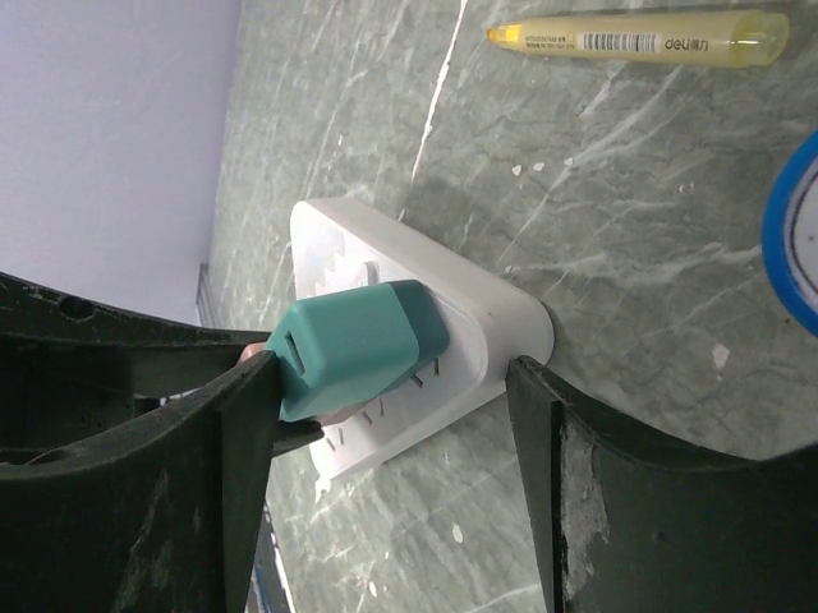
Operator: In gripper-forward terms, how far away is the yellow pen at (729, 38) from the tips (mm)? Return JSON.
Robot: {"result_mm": 31}
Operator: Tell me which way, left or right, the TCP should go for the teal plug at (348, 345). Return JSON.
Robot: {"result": "left"}
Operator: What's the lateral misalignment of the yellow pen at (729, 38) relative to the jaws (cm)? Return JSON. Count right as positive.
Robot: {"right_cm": 7.1}
